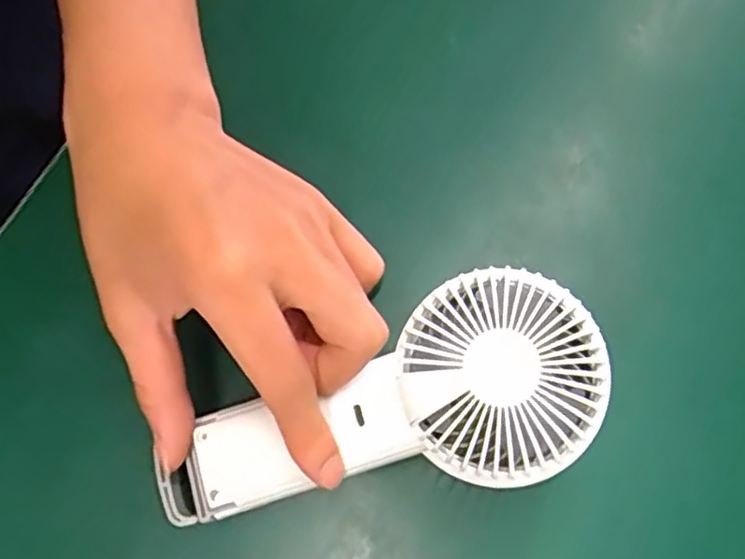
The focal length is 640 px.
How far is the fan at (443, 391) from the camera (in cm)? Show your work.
Endpoints: (153, 461), (608, 405)
Real span ≈ 18.0 cm
Apparent span = sqrt((608 - 153)^2 + (461 - 405)^2) = 458 px
Distance from the camera = focal length * real span / apparent span = 640 * 18.0 / 458 = 25.2 cm
